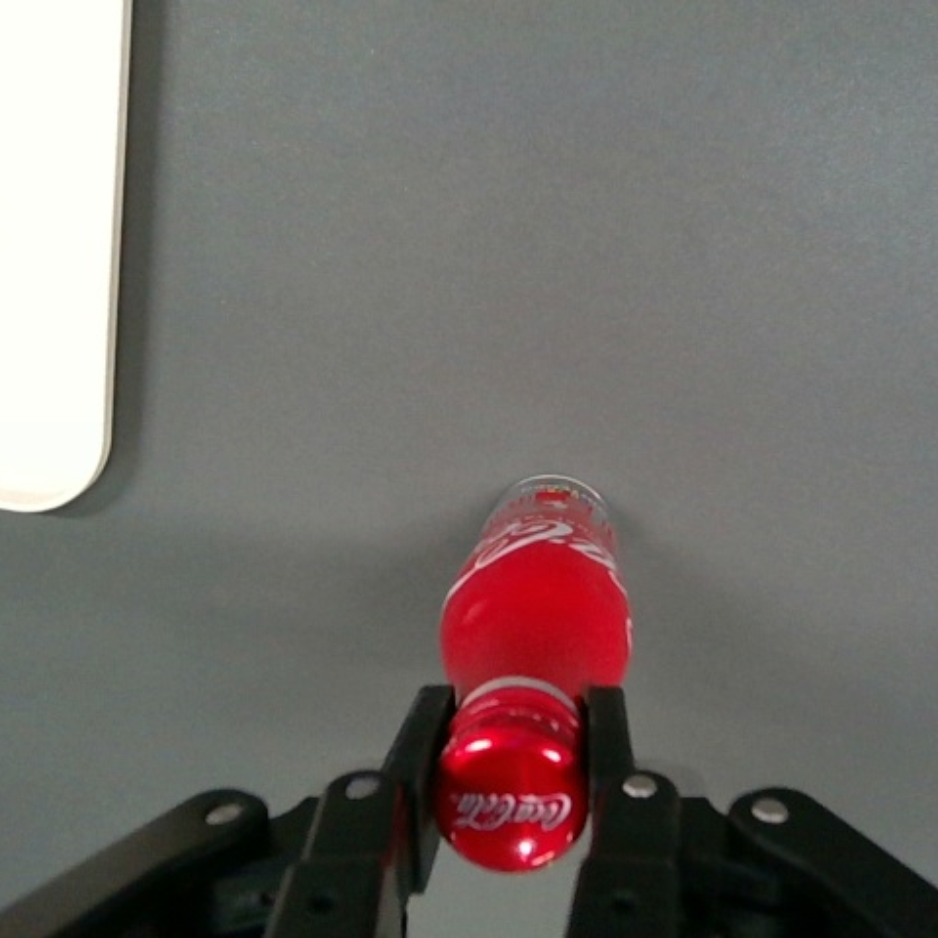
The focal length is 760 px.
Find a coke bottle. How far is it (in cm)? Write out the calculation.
Position in the image: (534, 620)
Endpoints: (447, 670), (622, 676)
Size in pixels = √((622 - 447)² + (676 - 670)²) = 175 px
Physical size ≈ 4.0 cm
Depth = focal length × physical size / size in pixels = 760 × 4.0 / 175 = 17.4 cm
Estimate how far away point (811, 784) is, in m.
0.323
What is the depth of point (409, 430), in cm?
30.0
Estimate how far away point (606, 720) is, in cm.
13.2
